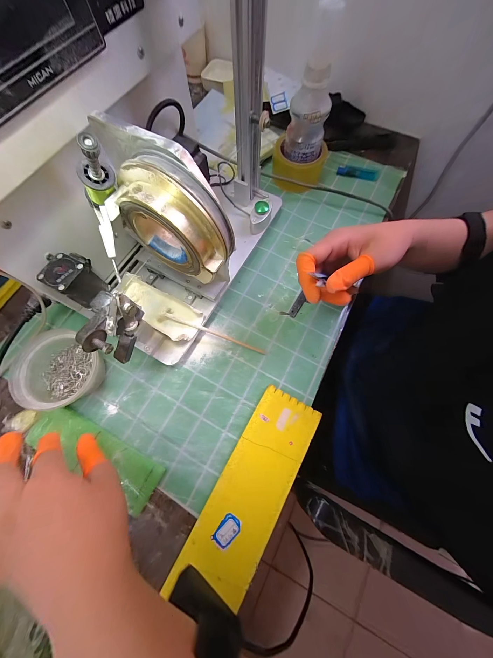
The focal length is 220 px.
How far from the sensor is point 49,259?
10.50 inches

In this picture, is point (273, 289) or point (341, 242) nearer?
point (341, 242)

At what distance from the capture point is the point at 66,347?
0.312 m

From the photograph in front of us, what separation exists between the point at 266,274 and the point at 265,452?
267 mm

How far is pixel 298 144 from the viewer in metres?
0.379

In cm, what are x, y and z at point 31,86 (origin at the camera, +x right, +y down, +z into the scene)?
(-15.8, -17.8, 16.4)

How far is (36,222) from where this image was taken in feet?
0.804

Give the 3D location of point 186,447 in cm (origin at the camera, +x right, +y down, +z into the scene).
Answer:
(-7.8, 15.5, 29.5)

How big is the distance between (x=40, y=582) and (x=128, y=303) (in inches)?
8.41

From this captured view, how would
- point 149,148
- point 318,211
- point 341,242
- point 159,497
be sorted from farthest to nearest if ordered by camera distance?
point 318,211
point 159,497
point 341,242
point 149,148

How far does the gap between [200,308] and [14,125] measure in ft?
0.769

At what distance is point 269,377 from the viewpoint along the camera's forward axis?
32.5cm

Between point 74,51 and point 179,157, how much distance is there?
0.114 meters

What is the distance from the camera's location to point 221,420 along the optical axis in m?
0.306

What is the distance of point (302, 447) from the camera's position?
28.5 cm

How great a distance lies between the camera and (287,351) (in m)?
0.338

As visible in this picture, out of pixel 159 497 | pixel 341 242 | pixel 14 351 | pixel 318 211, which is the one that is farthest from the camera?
pixel 318 211

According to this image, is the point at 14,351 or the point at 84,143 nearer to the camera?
the point at 84,143

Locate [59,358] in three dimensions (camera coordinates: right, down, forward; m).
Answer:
(-0.257, 0.040, 0.309)

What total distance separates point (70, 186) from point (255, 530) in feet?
1.465

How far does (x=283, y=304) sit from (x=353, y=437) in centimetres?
24.7

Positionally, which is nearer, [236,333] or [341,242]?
[341,242]

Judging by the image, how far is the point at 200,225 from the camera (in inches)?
7.83
